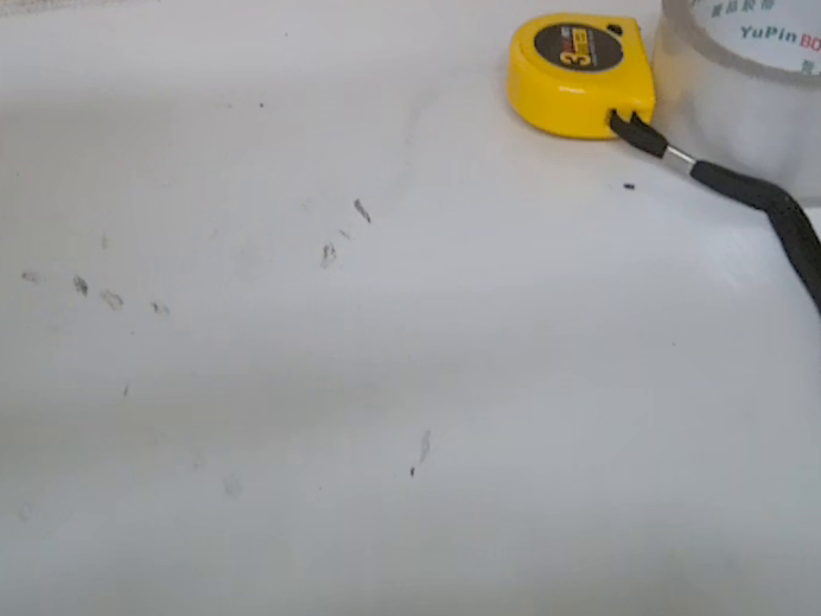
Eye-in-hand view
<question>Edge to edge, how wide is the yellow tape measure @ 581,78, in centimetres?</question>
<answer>5.5</answer>
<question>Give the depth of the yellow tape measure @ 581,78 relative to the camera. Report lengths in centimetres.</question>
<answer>29.4</answer>
